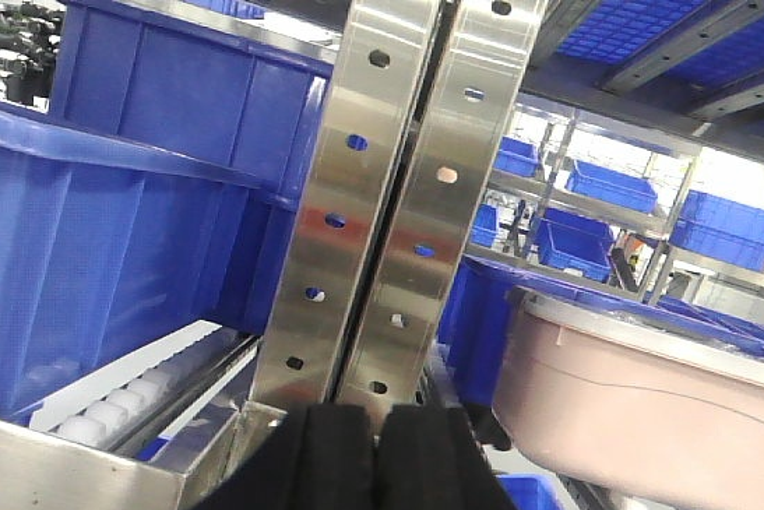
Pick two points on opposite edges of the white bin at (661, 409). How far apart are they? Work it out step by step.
Physical size ≈ 14.2 cm
Opposite edges: (636, 494), (684, 338)
Size in pixels = √((684 - 636)² + (494 - 338)²) = 163 px
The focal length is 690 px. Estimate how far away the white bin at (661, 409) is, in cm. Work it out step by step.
Distance from the camera = focal length × physical size / size in pixels = 690 × 14.2 / 163 = 60.1 cm
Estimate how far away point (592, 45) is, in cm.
91.0
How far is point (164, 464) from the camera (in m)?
0.37
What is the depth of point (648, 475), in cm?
57.9
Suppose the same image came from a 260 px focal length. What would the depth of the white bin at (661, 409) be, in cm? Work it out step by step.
Distance from the camera = focal length × physical size / size in pixels = 260 × 14.2 / 163 = 22.7 cm
